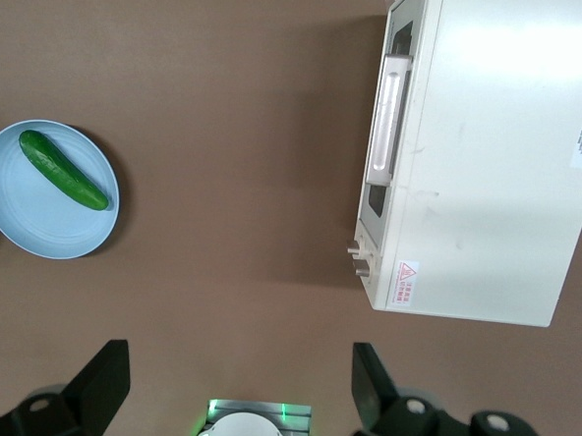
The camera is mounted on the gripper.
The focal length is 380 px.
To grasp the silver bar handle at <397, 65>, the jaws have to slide right.
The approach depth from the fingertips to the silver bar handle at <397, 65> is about 9.7 in.
